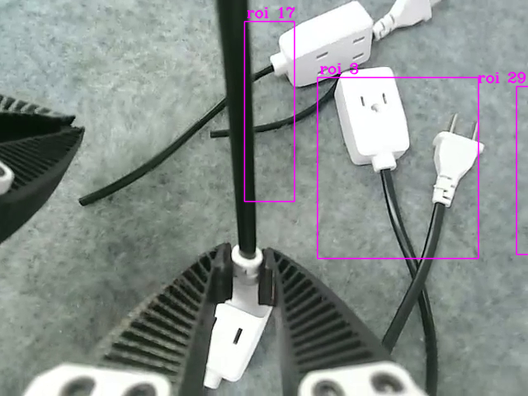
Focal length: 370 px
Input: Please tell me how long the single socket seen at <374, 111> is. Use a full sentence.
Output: The length of the single socket seen at <374, 111> is about 5.7 centimetres.
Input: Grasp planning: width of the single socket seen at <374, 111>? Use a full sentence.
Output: A gripper closing on the single socket seen at <374, 111> needs an opening of about 3.3 centimetres.
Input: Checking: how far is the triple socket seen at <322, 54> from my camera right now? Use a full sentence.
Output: Seen from the camera, the triple socket seen at <322, 54> lies at a depth of 20.4 centimetres.
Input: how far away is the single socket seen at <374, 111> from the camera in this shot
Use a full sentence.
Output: The single socket seen at <374, 111> sits 20.3 centimetres from the camera.
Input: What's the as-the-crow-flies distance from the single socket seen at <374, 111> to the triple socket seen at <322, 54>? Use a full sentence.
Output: The real-world distance between the single socket seen at <374, 111> and the triple socket seen at <322, 54> is approximately 4.2 centimetres.
